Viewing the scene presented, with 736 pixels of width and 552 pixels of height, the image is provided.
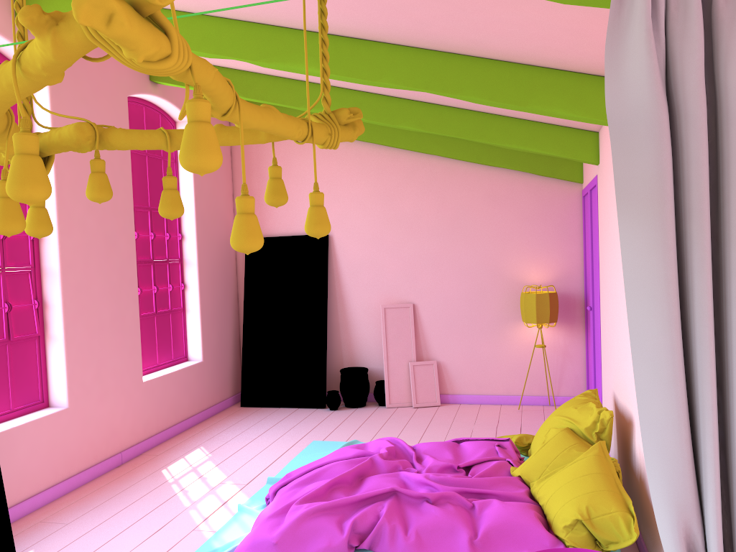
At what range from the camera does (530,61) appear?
4003 millimetres

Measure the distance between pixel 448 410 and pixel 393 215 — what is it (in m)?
2.51

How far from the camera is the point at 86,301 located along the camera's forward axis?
18.7 ft

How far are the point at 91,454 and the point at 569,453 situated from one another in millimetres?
4133

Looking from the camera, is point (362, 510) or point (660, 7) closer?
point (660, 7)

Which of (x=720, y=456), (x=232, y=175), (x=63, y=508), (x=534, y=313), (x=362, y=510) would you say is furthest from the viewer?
(x=232, y=175)

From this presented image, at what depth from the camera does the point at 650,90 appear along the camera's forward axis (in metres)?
1.84

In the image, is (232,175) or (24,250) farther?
(232,175)

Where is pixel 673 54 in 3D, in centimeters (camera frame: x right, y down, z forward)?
(88, -66, 183)

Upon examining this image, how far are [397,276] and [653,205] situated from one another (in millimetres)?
6279

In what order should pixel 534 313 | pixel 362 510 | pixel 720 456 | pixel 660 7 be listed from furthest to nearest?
pixel 534 313 > pixel 362 510 > pixel 720 456 > pixel 660 7

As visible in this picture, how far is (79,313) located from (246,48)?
278 centimetres

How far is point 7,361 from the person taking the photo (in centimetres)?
511

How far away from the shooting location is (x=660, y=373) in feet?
6.26

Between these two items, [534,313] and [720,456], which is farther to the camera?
[534,313]

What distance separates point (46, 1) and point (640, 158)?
482cm

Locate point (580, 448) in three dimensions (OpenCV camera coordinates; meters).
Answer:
(1.38, 1.07, 4.15)

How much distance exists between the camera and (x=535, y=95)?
13.4 feet

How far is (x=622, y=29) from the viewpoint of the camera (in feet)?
6.22

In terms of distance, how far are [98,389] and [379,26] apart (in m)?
4.06

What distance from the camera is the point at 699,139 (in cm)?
180

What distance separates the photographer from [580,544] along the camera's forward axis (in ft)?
11.3

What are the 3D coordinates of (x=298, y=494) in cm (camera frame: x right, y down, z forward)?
(-47, 144, 433)
